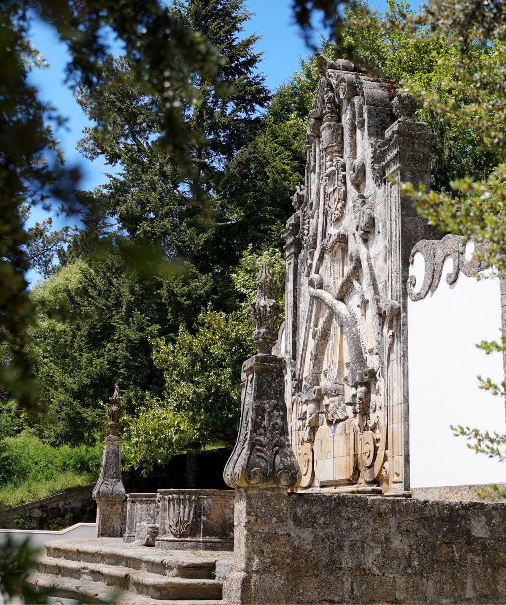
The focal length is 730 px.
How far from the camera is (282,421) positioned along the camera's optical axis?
23.4 feet

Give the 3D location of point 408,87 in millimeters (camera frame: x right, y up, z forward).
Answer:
(1052, 1455, 4938)

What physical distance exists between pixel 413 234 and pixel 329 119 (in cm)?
425

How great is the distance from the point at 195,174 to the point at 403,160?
31.7 feet

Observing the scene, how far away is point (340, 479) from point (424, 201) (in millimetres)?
8832

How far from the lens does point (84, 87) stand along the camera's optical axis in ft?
7.65

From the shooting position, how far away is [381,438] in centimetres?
1116

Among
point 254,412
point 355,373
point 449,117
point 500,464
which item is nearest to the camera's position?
point 449,117

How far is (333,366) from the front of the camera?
1341cm

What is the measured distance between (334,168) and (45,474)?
17.1 meters

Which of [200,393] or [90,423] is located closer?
[200,393]

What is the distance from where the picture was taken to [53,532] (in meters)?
16.2

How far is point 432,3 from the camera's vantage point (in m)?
4.48

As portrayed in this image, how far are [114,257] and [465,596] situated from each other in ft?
19.4

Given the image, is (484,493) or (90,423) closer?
(484,493)

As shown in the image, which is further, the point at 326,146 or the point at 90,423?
the point at 90,423

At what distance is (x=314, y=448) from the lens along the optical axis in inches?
542

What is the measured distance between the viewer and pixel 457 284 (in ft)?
32.6

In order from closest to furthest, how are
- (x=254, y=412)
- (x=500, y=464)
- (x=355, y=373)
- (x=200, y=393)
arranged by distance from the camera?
(x=254, y=412) → (x=500, y=464) → (x=355, y=373) → (x=200, y=393)

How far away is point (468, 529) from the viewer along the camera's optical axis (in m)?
6.97

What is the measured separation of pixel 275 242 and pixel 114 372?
6.84m

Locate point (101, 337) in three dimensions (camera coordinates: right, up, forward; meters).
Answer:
(-5.17, -1.19, 24.95)

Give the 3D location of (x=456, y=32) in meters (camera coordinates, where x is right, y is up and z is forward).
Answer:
(1.12, 1.49, 4.02)
